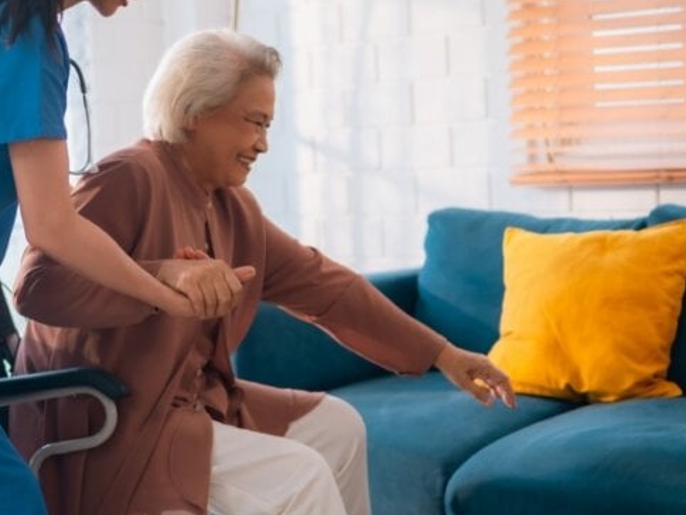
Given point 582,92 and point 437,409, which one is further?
point 582,92

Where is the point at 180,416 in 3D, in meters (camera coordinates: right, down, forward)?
(-0.27, 0.27, 2.34)

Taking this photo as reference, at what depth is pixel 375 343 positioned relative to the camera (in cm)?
278

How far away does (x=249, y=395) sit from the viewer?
2.64m

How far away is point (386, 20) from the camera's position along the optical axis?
427 centimetres

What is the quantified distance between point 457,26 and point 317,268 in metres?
1.57

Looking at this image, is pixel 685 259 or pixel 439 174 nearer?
pixel 685 259

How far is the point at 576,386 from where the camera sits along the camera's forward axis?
3266 millimetres

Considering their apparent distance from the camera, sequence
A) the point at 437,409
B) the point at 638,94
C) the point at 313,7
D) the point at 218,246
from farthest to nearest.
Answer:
the point at 313,7 → the point at 638,94 → the point at 437,409 → the point at 218,246

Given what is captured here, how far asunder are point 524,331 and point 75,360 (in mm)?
1314

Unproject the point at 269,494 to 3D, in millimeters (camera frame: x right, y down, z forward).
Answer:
(-119, 384, 2274)

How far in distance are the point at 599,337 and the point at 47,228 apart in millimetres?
1724

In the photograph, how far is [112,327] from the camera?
231cm

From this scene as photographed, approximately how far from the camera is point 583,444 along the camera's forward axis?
2790 millimetres

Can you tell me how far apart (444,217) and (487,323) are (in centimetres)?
34

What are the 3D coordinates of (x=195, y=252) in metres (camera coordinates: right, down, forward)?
(-0.25, -0.01, 2.34)

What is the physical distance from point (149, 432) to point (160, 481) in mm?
86

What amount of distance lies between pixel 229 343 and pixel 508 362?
995mm

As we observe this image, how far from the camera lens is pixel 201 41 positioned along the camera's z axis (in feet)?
8.17

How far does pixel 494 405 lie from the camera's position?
3178 mm

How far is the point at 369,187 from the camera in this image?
438cm

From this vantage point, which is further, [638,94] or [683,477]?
[638,94]

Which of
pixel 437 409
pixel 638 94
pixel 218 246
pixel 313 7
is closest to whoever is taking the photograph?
pixel 218 246
